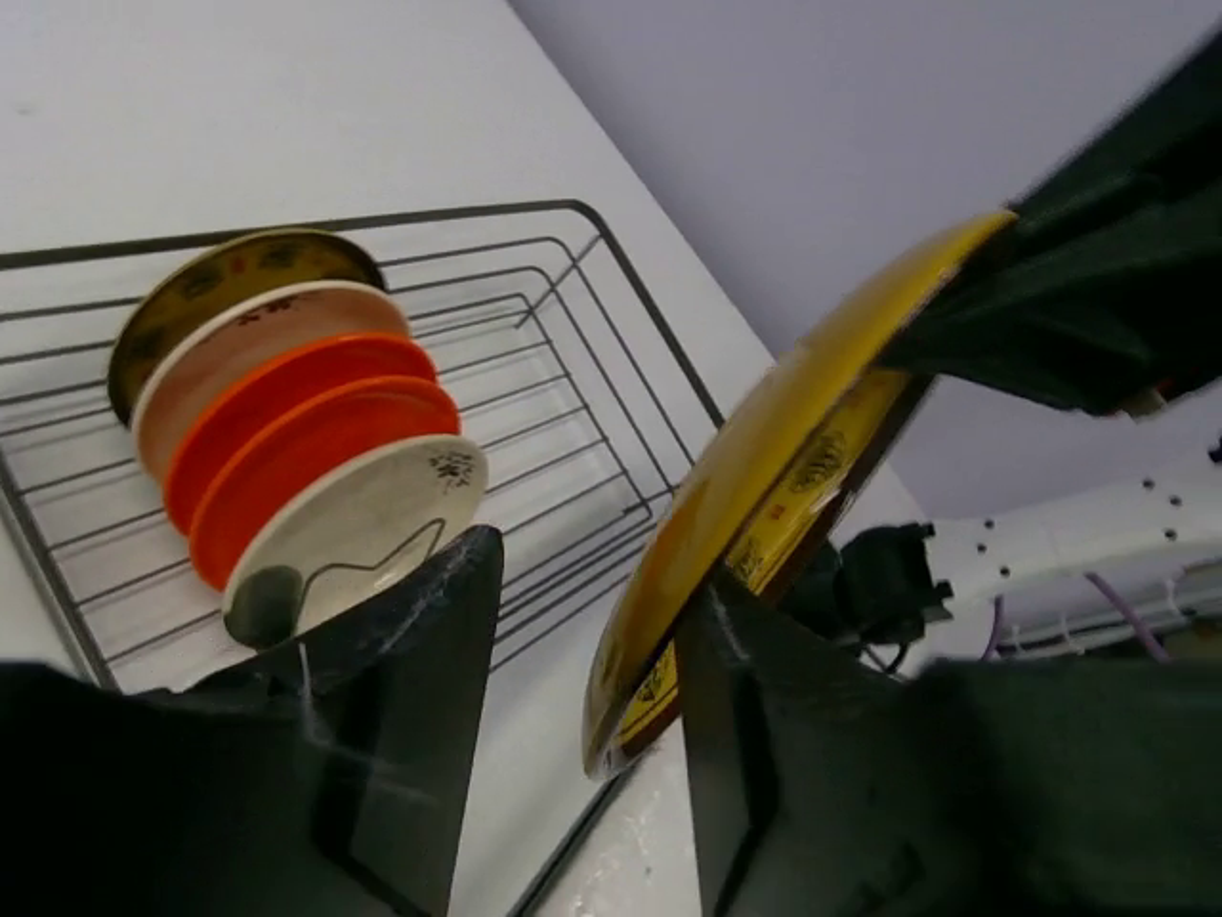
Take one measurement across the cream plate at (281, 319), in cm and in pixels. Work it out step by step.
Actual span ~ 12.6 cm
Opposite edges: (135, 431), (373, 286)
Span in pixels = sqrt((373 - 135)**2 + (431 - 286)**2) = 279 px
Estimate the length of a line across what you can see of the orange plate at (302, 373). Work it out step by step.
Actual span ~ 12.5 cm
Opposite edges: (164, 485), (404, 338)
Span in pixels = sqrt((404 - 164)**2 + (485 - 338)**2) = 281 px
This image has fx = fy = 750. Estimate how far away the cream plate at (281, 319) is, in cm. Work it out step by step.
Depth = focal length * actual span / span in pixels = 750 * 12.6 / 279 = 33.9 cm
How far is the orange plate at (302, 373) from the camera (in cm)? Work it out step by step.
Depth = focal length * actual span / span in pixels = 750 * 12.5 / 281 = 33.4 cm
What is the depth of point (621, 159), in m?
0.829
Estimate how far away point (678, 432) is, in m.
0.691
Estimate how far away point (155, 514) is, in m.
0.395
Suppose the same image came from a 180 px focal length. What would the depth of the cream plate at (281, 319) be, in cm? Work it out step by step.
Depth = focal length * actual span / span in pixels = 180 * 12.6 / 279 = 8.1 cm
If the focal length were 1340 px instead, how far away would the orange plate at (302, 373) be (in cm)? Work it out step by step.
Depth = focal length * actual span / span in pixels = 1340 * 12.5 / 281 = 59.6 cm
